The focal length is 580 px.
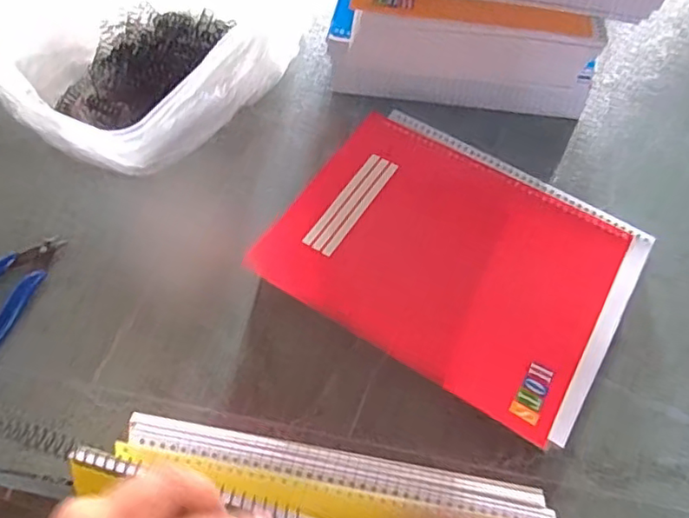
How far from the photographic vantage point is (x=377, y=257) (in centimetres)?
45.8

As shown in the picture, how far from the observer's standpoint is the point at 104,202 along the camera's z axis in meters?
0.507

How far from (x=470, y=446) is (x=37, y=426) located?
0.301m

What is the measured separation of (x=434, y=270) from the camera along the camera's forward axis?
0.449 meters

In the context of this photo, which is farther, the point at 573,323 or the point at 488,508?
the point at 573,323

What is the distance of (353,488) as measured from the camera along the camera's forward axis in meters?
0.342

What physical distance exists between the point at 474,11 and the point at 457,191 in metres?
0.151

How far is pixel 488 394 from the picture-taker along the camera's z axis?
1.309ft

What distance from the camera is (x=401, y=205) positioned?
0.484 meters

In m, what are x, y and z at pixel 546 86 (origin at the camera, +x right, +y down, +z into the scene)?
(0.179, -0.154, 0.512)

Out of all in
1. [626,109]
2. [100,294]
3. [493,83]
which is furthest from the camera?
[626,109]

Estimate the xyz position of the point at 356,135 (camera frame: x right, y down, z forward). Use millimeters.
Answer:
(10, -113, 523)

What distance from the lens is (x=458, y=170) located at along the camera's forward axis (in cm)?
50.4

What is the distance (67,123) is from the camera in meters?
0.465

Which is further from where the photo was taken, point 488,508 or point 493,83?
point 493,83

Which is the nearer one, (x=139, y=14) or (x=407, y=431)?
(x=407, y=431)

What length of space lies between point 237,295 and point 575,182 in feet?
1.063

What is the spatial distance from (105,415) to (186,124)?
0.236 m

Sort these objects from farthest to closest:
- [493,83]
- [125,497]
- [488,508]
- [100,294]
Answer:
1. [493,83]
2. [100,294]
3. [488,508]
4. [125,497]

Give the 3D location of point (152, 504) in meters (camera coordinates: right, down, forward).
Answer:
(-0.088, 0.112, 0.273)

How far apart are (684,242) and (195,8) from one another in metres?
0.528

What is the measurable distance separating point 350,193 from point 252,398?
0.598 ft

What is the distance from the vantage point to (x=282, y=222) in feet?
1.537
